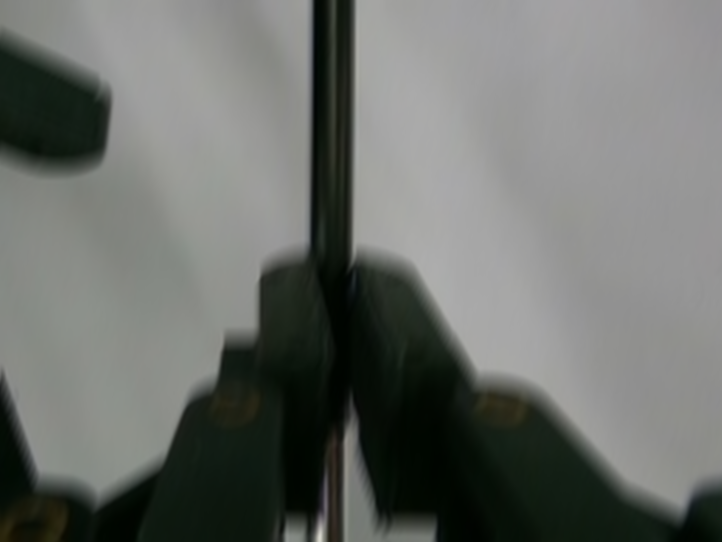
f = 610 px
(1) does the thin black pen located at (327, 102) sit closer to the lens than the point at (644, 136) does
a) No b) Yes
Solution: b
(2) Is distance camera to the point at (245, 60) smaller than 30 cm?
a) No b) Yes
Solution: b
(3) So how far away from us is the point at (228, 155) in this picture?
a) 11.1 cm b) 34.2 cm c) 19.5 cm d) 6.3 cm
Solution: c
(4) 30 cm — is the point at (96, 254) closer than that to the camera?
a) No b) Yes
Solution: b
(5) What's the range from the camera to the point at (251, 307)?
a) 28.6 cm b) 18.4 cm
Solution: b
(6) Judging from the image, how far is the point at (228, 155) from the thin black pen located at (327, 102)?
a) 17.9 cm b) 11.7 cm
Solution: b
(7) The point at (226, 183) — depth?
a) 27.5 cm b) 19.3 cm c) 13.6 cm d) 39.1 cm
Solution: b
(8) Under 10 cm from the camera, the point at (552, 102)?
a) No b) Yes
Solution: a
